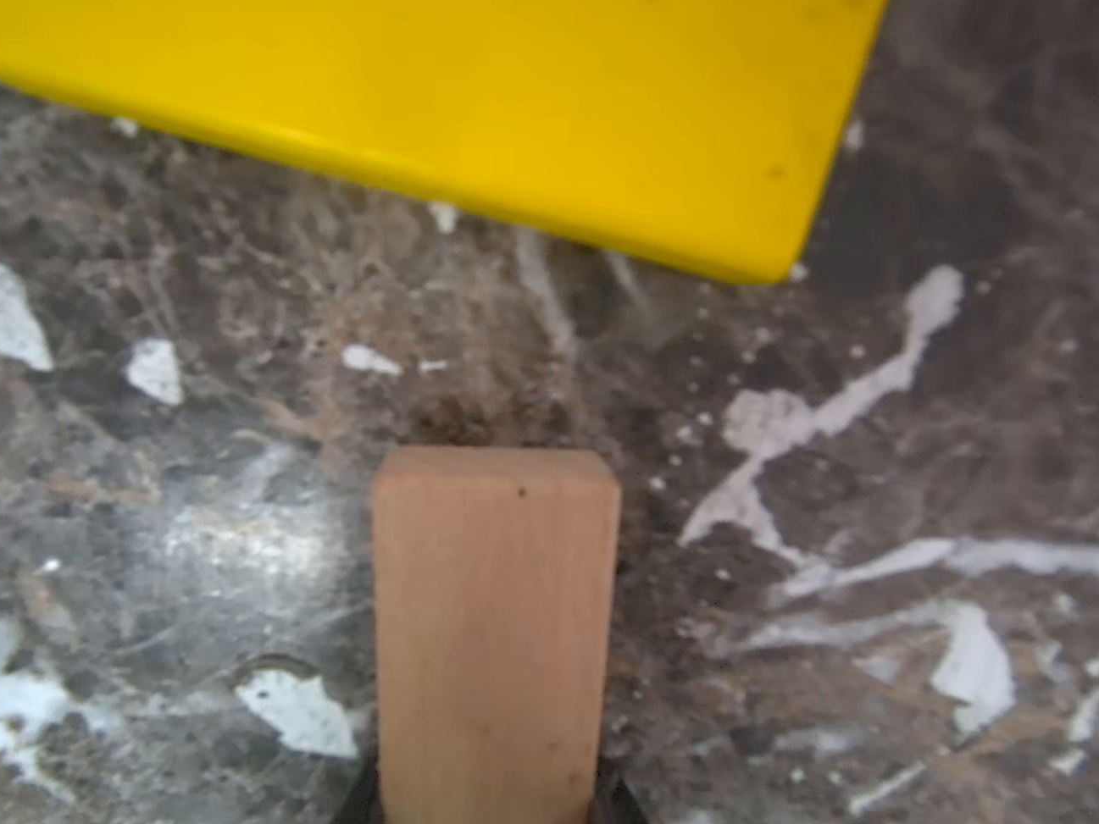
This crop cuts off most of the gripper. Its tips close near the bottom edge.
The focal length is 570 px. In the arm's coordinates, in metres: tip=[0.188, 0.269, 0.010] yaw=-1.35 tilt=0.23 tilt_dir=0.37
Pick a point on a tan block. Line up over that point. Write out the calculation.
Tan block: at (495, 644)
Where the gripper would land: (487, 792)
Error right in the picture ≈ 0.002 m
Error up in the picture ≈ 0.035 m
Picture right, in the arm's axes = (cos(yaw), sin(yaw)) = (cos(-1.35), sin(-1.35)) = (0.219, -0.976)
Picture up, in the arm's axes = (-sin(yaw), cos(yaw)) = (0.976, 0.219)
Move = error right · picture right + error up · picture up = 0.002 · (0.219, -0.976) + 0.035 · (0.976, 0.219) = (0.035, 0.006) m
Goal = tip + move = (0.188, 0.269) + (0.035, 0.006) = (0.223, 0.275) m
Length of the move = √(0.035² + 0.006²) = 0.036 m
Lined up already (within 0.02 m)? 0.036 ≥ 0.02, so no
